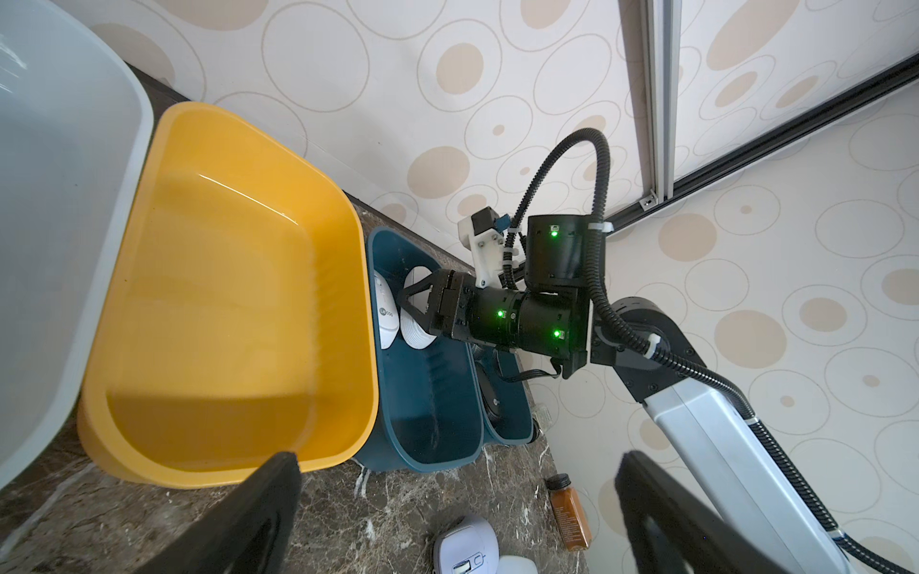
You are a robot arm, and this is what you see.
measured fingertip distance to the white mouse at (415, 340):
30.5 cm.
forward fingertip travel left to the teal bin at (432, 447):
19.5 cm.
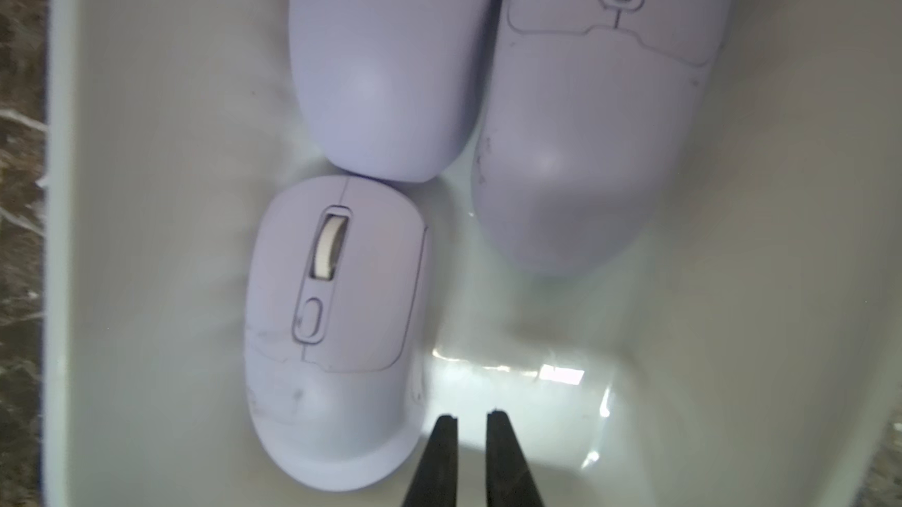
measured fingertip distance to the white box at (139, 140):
10.7 cm.
